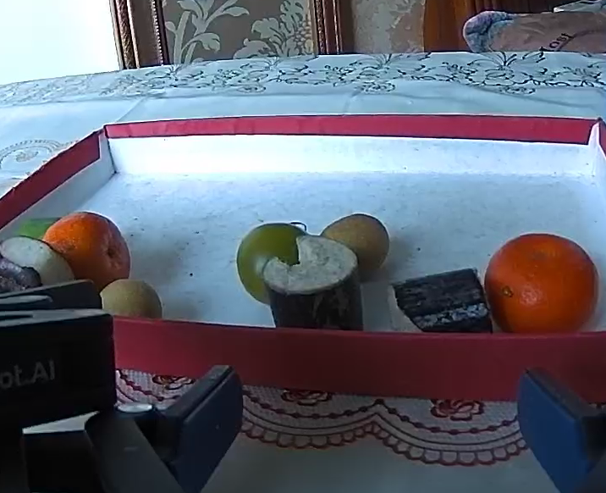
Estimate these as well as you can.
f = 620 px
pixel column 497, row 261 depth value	22.4 centimeters.
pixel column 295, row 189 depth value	35.8 centimeters.
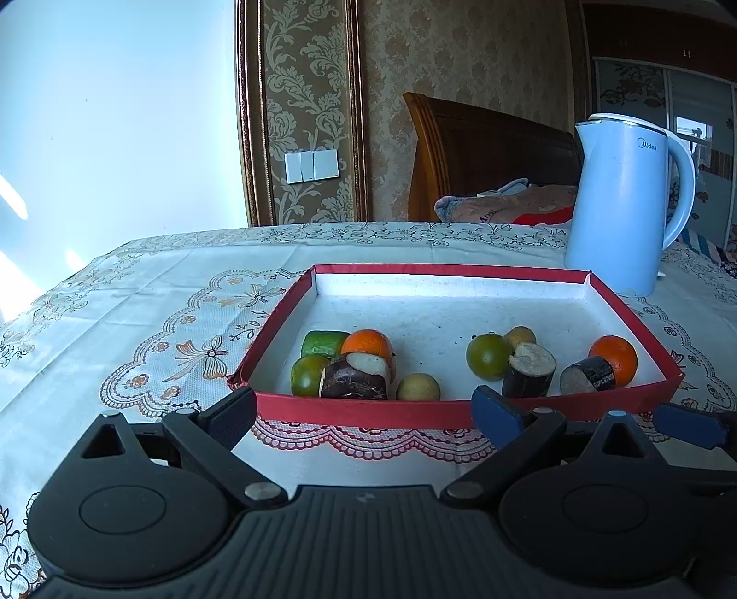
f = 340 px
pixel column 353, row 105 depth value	96.0 centimeters.
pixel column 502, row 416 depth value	10.3 centimeters.
